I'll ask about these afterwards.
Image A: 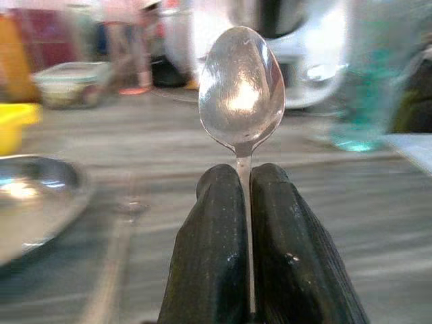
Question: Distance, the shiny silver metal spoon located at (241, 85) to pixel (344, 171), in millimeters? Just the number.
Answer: 239

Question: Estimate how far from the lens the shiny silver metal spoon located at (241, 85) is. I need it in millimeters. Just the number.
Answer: 118

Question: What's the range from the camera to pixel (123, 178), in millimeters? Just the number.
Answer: 292

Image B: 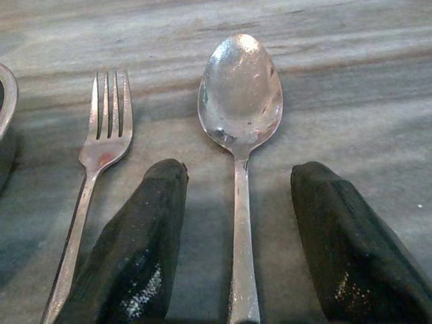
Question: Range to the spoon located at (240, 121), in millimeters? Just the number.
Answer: 128

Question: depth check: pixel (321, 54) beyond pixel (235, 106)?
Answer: yes

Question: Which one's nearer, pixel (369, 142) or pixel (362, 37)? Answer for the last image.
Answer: pixel (369, 142)

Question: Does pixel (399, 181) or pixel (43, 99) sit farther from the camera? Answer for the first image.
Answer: pixel (43, 99)

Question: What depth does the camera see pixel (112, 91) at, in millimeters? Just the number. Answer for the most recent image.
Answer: 153

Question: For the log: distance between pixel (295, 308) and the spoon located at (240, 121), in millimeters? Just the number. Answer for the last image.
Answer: 79

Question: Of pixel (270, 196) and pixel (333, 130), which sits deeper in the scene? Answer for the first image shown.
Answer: pixel (333, 130)

